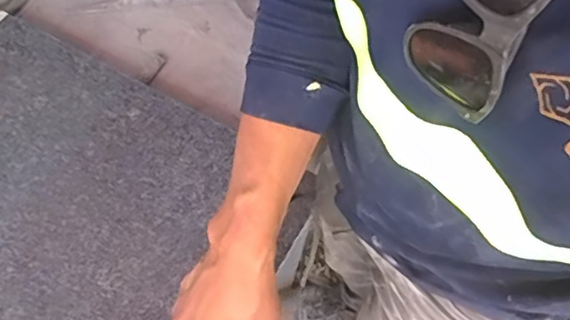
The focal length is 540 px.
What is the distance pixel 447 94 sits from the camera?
0.26m

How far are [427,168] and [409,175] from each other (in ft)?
0.06

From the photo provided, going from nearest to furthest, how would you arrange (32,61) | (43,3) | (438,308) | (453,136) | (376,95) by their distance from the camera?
1. (453,136)
2. (376,95)
3. (438,308)
4. (32,61)
5. (43,3)

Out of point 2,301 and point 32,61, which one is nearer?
point 2,301

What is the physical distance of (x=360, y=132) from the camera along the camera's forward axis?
37.2cm

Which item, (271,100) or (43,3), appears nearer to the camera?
(271,100)

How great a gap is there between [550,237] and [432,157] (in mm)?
76

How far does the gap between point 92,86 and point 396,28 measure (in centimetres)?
51.1

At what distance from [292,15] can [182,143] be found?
0.31m

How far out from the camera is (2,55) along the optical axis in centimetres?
68.9

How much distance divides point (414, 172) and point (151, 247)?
1.124ft

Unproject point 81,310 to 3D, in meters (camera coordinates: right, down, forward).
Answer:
(-0.208, 0.154, 0.546)

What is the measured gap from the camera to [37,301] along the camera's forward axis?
548mm

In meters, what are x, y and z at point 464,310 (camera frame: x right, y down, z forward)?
(0.167, 0.141, 0.509)

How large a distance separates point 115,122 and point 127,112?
0.02m

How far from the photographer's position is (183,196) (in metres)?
0.61

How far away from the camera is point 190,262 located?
0.57 m

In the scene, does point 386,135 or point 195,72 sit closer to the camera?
point 386,135

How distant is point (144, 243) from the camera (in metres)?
0.58

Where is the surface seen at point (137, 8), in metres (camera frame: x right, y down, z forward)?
(-0.214, -0.218, 0.779)

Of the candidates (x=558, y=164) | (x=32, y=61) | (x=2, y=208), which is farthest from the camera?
(x=32, y=61)

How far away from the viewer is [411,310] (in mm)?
572

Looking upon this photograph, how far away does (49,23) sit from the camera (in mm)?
754
